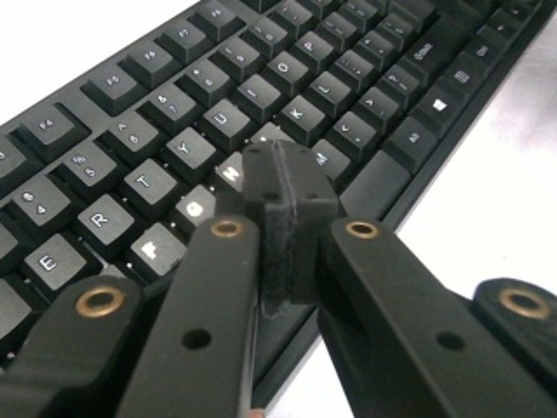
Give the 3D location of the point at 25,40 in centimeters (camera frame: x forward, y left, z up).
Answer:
(16.3, 11.6, 7.7)

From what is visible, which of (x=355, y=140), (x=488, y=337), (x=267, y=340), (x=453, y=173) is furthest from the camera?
(x=453, y=173)

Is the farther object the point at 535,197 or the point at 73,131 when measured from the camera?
the point at 535,197

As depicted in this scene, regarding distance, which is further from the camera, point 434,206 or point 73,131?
point 434,206

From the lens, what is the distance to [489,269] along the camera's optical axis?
6.28 inches

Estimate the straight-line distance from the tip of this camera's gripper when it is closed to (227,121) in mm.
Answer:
44

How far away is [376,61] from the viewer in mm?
171

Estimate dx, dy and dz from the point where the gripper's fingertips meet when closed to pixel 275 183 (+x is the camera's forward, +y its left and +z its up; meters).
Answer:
(-0.026, -0.004, 0.001)

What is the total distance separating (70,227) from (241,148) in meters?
0.065

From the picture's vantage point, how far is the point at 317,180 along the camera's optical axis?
0.084 metres

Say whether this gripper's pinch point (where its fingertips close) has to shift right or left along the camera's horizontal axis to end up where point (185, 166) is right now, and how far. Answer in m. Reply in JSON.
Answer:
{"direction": "left", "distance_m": 0.028}

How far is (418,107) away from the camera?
6.45 inches

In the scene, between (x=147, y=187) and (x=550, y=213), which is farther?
(x=550, y=213)

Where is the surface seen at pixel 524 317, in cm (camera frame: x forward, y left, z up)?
(6.0, -3.7, -1.6)

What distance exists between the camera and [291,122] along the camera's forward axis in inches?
5.71

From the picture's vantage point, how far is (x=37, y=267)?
0.103 meters

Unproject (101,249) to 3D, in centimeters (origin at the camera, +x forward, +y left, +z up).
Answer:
(11.1, 5.4, -1.3)

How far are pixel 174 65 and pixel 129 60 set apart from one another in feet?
0.057

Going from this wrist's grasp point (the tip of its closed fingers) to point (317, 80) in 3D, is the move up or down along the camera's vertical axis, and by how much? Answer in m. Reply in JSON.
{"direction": "up", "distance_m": 0.048}

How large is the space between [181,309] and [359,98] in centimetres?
13.5

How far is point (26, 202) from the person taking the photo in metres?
0.110

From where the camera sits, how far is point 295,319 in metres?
0.117

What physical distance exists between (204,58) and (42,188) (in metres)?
0.080

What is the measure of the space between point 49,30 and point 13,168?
0.303ft

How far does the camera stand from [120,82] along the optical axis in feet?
0.445

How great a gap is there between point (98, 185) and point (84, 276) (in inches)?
1.17

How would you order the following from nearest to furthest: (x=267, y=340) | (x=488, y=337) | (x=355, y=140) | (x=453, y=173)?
1. (x=488, y=337)
2. (x=267, y=340)
3. (x=355, y=140)
4. (x=453, y=173)
